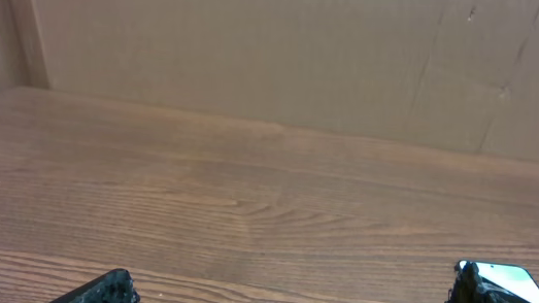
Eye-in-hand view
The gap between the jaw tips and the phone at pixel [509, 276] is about 335 millimeters.
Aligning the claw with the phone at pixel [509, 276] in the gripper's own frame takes 216 millimeters to the right and 176 millimeters down.
